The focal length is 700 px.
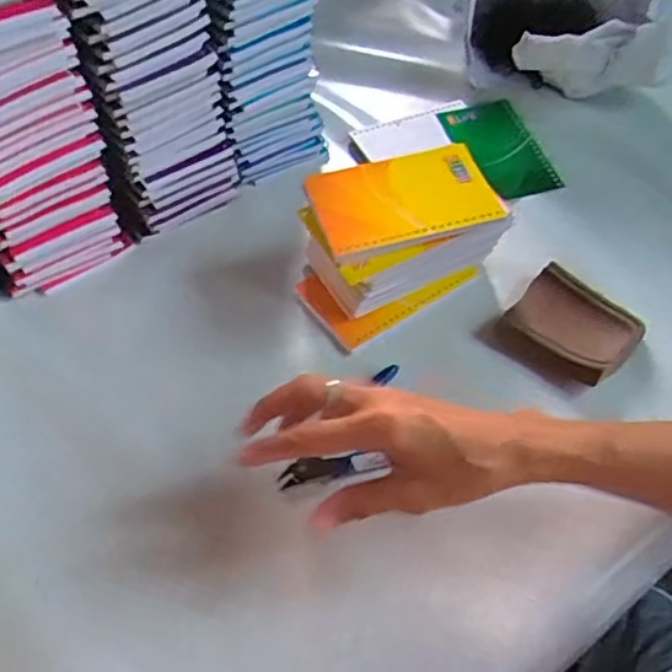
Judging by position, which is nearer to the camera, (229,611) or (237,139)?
(229,611)

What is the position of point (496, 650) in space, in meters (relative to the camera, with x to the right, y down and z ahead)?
(0.095, 0.185, 0.415)

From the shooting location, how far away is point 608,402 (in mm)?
520

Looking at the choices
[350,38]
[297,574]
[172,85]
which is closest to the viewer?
[297,574]

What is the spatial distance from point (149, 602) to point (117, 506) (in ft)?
0.221

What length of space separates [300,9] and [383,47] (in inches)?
9.33

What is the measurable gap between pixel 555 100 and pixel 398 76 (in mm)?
171

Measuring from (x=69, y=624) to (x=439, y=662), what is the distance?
0.705 feet

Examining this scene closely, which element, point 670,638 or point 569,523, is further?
point 670,638

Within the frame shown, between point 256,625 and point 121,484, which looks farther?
point 121,484

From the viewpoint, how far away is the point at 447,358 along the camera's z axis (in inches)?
20.81

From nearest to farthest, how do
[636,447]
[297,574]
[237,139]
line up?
[636,447]
[297,574]
[237,139]

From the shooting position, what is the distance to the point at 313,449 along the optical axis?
0.374 meters

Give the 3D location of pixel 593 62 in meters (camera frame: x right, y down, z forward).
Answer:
(0.252, -0.268, 0.662)

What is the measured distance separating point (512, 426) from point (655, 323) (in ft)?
0.716

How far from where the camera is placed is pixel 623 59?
2.174 feet

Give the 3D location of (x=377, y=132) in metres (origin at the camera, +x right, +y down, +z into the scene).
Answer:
(0.041, -0.201, 0.677)

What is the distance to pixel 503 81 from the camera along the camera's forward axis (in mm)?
734

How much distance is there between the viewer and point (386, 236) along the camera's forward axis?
48.2 centimetres

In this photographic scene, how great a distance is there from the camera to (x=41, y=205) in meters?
0.511

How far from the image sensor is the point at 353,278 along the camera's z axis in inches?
19.03

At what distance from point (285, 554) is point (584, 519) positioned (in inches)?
7.52

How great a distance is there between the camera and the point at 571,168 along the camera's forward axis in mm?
663
